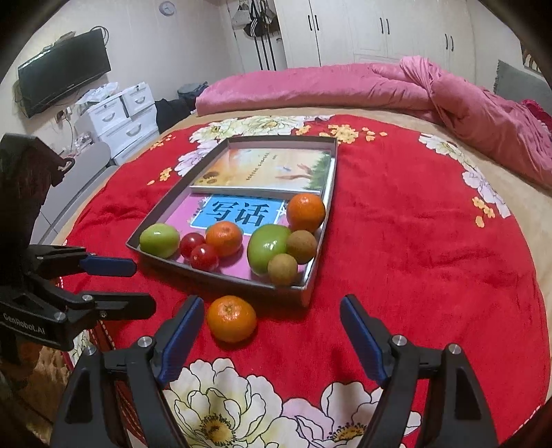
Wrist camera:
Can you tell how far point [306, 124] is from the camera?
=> 43.4 cm
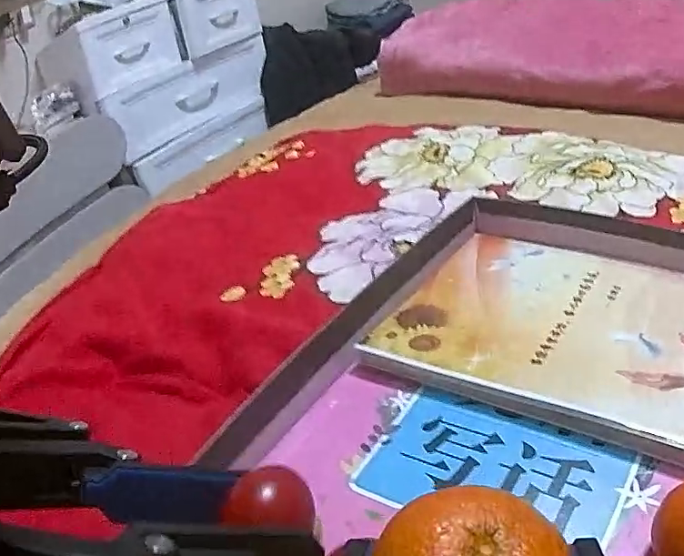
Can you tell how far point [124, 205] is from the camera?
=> 130.4 cm
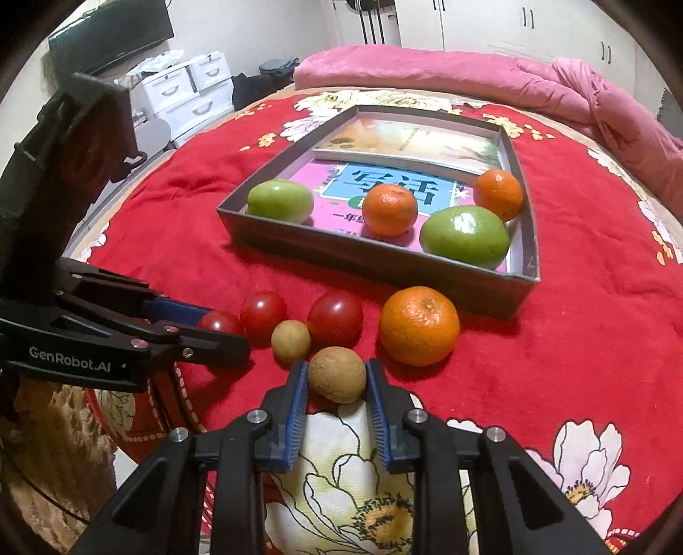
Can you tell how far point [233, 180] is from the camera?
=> 29.0 cm
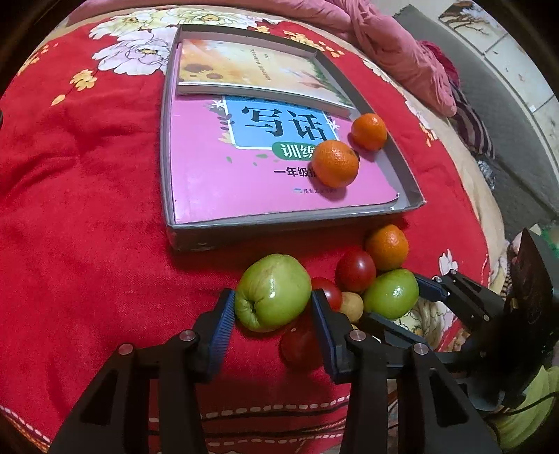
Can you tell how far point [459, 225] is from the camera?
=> 27.5 cm
